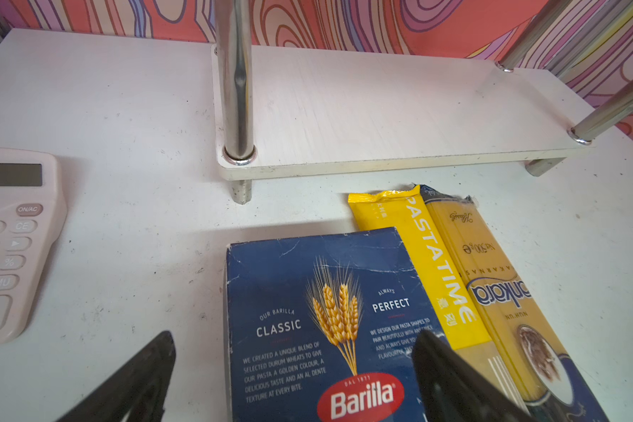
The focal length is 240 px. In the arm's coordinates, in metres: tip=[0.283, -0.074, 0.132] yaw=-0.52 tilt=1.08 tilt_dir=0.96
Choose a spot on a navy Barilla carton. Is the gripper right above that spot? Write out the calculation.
Navy Barilla carton: pixel (329, 310)
Spot straight below the gripper: (275, 361)
Offset right in the image ≈ 0.035 m
Offset up in the image ≈ 0.027 m
Image right, in the arm's axes = (cos(yaw), sin(yaw)) = (cos(-0.52), sin(-0.52)) = (0.868, -0.497)
Image up, in the arm's axes = (-sin(yaw), cos(yaw)) = (0.497, 0.868)
Move = offset right * image right + offset up * image up = 0.035 * (0.868, -0.497) + 0.027 * (0.497, 0.868) = (0.044, 0.006) m
Target = tip + move = (0.283, -0.074) + (0.044, 0.006) = (0.327, -0.068) m
Distance to move = sqrt(0.044^2 + 0.006^2) = 0.044 m
Lined up (within 0.02 m)? 0.044 >= 0.02, so no
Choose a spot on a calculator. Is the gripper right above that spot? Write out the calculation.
Calculator: pixel (8, 249)
Spot straight below the gripper: (275, 361)
Offset right in the image ≈ -0.208 m
Offset up in the image ≈ 0.075 m
Image right, in the arm's axes = (cos(yaw), sin(yaw)) = (cos(-0.52), sin(-0.52)) = (0.868, -0.497)
Image up, in the arm's axes = (-sin(yaw), cos(yaw)) = (0.497, 0.868)
Move = offset right * image right + offset up * image up = -0.208 * (0.868, -0.497) + 0.075 * (0.497, 0.868) = (-0.143, 0.168) m
Target = tip + move = (0.283, -0.074) + (-0.143, 0.168) = (0.140, 0.094) m
Distance to move = sqrt((-0.143)^2 + 0.168^2) = 0.221 m
Lined up (within 0.02 m)? 0.221 >= 0.02, so no
